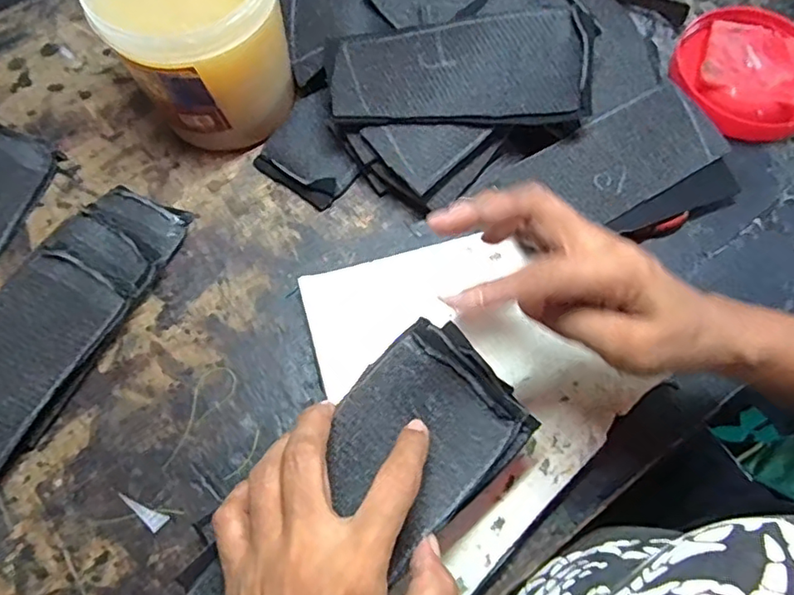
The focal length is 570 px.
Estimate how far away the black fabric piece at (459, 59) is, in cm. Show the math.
Opposite edges: (330, 73), (590, 66)
Physical size ≈ 19.0 cm
Size in the image = √((590 − 330)² + (73 − 66)²) = 260 px
Depth = focal length × physical size ÷ size in the image = 570 × 19.0 ÷ 260 = 41.7 cm
